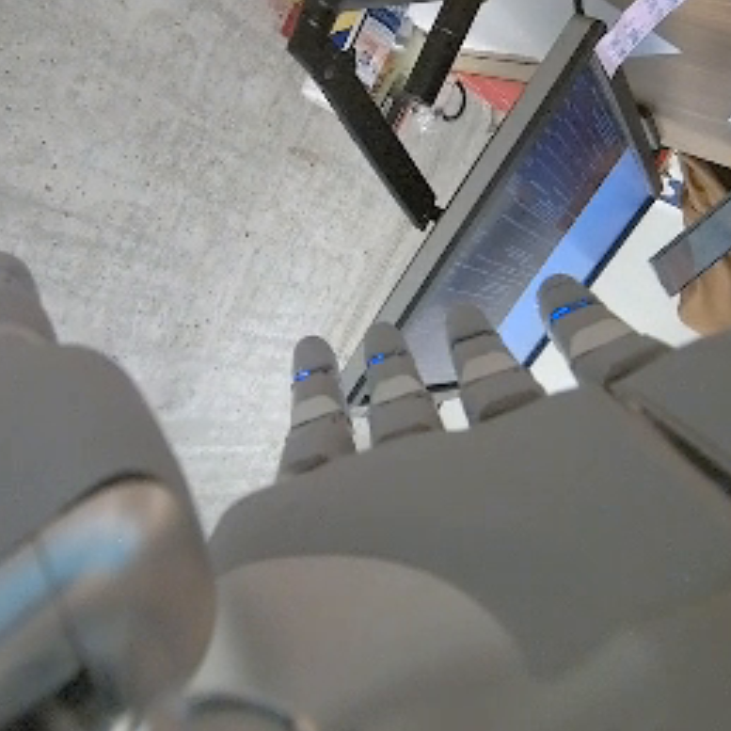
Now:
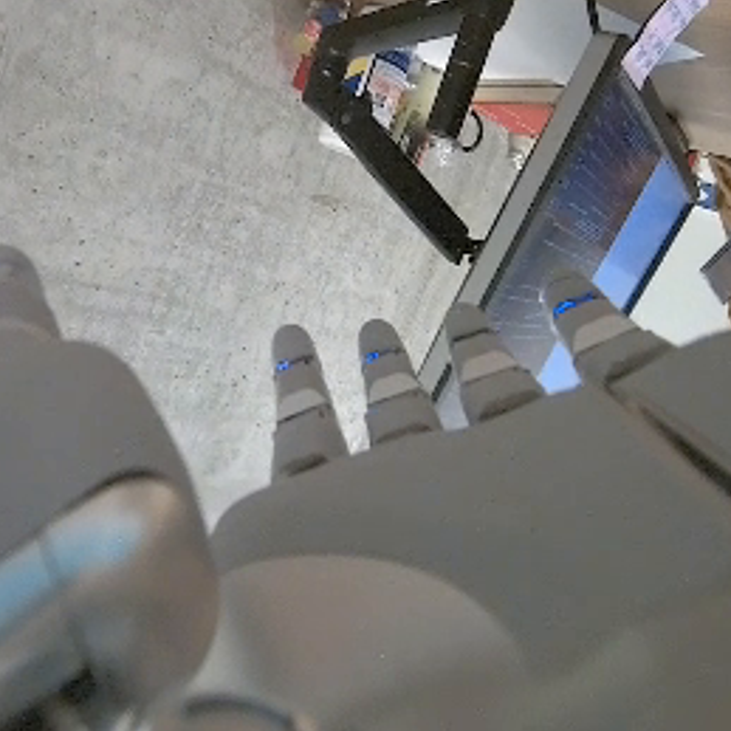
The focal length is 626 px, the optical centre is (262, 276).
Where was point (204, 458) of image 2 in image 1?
[159, 394]
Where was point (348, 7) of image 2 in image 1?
out of view
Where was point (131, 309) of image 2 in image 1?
[99, 240]
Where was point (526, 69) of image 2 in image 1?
[511, 44]
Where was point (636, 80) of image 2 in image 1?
[608, 67]
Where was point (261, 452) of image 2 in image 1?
[218, 393]
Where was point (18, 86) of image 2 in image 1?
out of view
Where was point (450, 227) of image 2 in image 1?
[419, 194]
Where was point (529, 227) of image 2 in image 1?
[489, 200]
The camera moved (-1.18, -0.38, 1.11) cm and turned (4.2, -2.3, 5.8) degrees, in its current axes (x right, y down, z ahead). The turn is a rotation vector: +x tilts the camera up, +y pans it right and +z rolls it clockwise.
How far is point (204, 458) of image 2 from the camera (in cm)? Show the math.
Same point in image 1: (159, 394)
Lens distortion: small, but non-square pixels can throw off triangulation
Depth ≈ 134.7 cm
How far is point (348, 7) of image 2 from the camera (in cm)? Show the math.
Same point in image 1: out of view, so can't triangulate
Depth ≈ 103.1 cm
